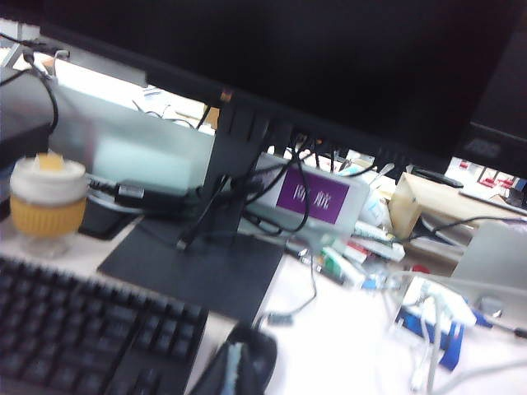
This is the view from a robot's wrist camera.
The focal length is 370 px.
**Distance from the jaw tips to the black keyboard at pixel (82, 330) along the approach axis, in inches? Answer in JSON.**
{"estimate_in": 8}

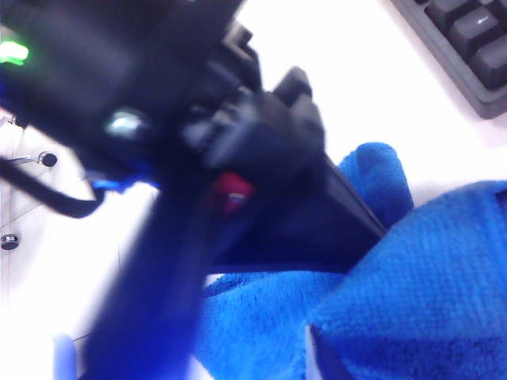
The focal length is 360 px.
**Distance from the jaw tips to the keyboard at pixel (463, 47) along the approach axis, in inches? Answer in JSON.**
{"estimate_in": 5}

